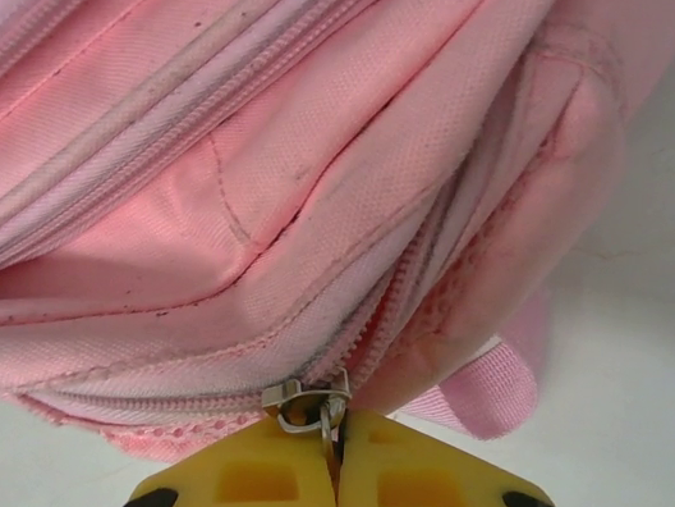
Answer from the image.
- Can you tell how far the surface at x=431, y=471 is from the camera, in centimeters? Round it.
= 7
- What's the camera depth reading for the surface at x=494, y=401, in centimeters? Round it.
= 16
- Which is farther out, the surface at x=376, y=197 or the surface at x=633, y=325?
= surface at x=633, y=325
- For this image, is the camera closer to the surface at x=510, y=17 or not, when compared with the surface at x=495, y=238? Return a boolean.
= True
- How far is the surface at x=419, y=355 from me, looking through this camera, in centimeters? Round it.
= 12
